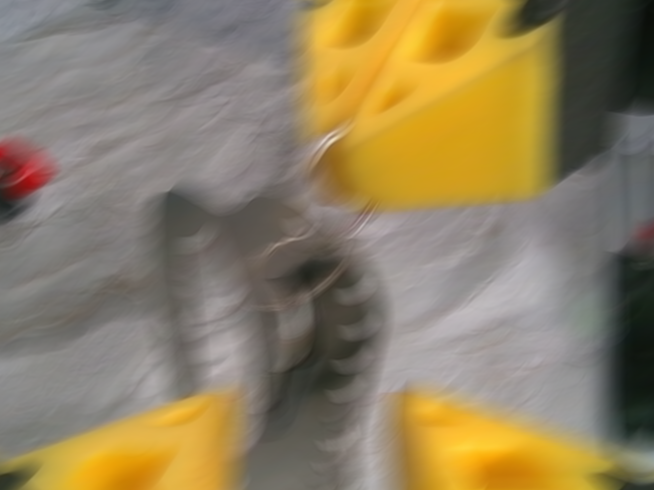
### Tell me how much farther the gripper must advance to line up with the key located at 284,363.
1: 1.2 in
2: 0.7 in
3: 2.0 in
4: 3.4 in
2

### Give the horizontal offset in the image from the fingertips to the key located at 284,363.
Left 0.2 in

